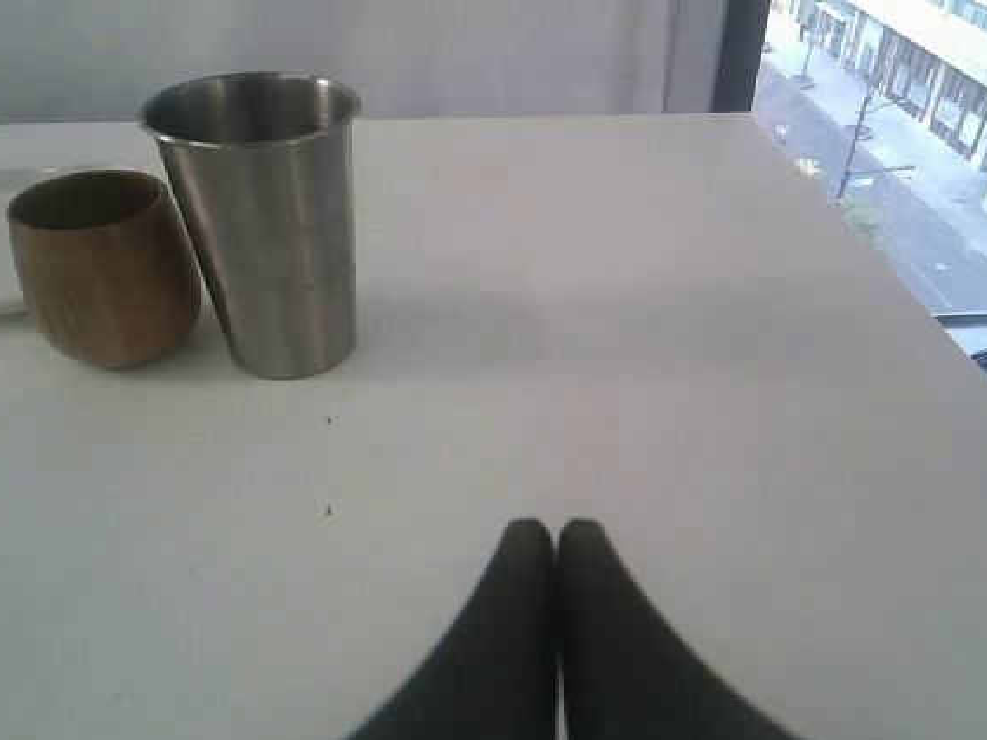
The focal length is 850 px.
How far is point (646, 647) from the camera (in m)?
0.08
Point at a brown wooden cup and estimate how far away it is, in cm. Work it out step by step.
Pixel: (110, 281)
Edge pixels: (79, 173), (133, 365)
Size in the image = √((133 - 79)² + (365 - 173)²) = 199 px
True size ≈ 9.3 cm
Distance from the camera = focal length · true size / size in the image = 850 · 9.3 / 199 = 39.7 cm
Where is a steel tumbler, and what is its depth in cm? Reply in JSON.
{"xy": [226, 160], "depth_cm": 32.8}
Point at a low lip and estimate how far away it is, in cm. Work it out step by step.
Pixel: (160, 134)
Edge pixels: (139, 110), (359, 110)
Size in the image = 359 - 139 = 220 px
True size ≈ 9.0 cm
Distance from the camera = focal length · true size / size in the image = 850 · 9.0 / 220 = 34.8 cm
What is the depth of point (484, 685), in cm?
7.5
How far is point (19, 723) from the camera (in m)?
0.27
